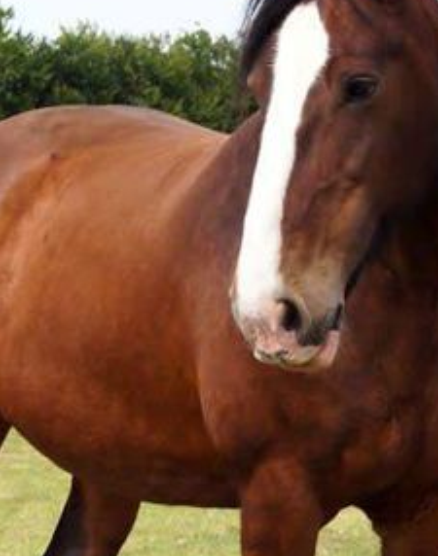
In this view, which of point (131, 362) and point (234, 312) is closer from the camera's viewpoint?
point (234, 312)

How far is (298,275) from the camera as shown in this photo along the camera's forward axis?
9.89ft

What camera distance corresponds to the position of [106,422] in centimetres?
412

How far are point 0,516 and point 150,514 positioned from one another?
829mm

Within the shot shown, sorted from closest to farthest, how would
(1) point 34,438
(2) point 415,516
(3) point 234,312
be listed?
(3) point 234,312 → (2) point 415,516 → (1) point 34,438

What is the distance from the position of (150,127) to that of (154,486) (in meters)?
1.21

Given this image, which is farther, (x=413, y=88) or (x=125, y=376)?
(x=125, y=376)

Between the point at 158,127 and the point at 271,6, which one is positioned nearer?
the point at 271,6

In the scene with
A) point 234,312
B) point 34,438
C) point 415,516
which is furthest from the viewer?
point 34,438

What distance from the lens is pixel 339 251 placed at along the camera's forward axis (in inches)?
123

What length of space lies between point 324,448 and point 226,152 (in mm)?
788

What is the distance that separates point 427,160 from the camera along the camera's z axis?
3.40 metres

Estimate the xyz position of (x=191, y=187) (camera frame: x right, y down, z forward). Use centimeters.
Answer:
(-7, -22, 396)

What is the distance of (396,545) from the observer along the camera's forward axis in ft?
12.5

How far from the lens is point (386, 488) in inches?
142

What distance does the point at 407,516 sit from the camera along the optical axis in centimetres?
376

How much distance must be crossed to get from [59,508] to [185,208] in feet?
17.3

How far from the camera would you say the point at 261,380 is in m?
3.49

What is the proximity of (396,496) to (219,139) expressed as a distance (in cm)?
124

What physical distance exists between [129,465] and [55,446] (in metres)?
0.32

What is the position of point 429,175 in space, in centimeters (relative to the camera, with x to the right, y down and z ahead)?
(45, -22, 344)

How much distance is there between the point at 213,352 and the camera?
3618 mm

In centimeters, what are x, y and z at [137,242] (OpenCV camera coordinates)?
(-21, -9, 408)
